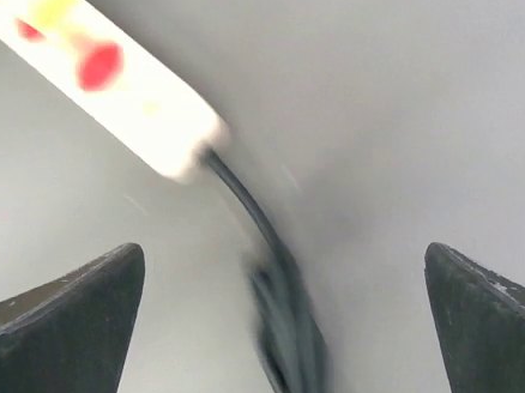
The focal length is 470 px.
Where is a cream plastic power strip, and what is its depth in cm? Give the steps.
Pixel: (78, 49)
Edges: (38, 71), (92, 7)
Size in pixels = sqrt((92 - 38)**2 + (71 - 7)**2) = 84 px
Actual size ~ 4.8 cm
Depth = focal length * actual size / size in pixels = 470 * 4.8 / 84 = 26.9 cm
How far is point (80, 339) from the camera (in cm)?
10.4
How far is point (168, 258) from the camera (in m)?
0.281
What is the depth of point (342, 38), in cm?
28.7
